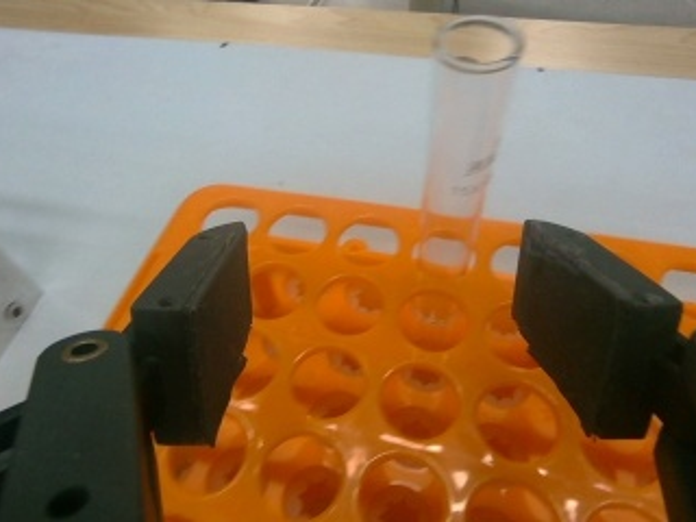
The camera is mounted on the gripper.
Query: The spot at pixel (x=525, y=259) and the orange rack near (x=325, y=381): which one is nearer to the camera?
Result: The spot at pixel (x=525, y=259)
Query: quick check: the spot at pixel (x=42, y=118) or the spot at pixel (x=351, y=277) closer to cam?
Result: The spot at pixel (x=351, y=277)
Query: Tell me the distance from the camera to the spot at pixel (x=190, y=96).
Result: 0.280 m
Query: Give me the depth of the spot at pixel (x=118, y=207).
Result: 0.227 m
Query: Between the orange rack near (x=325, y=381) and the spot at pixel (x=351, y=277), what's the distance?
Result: 0.031 m
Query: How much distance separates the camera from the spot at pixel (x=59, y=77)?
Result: 0.302 m
